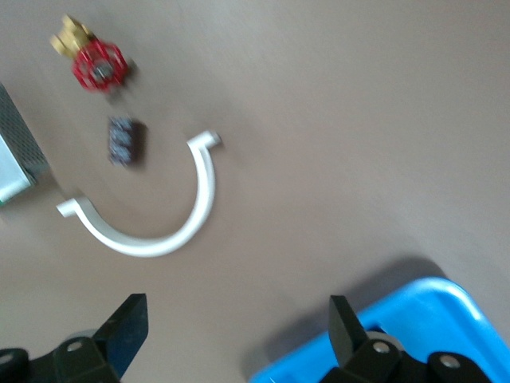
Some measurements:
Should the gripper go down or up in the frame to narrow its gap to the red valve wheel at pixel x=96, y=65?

up

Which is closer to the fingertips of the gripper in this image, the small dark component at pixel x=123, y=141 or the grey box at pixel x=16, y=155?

small dark component

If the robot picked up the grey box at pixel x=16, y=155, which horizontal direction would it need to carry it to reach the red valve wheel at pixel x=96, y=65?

right

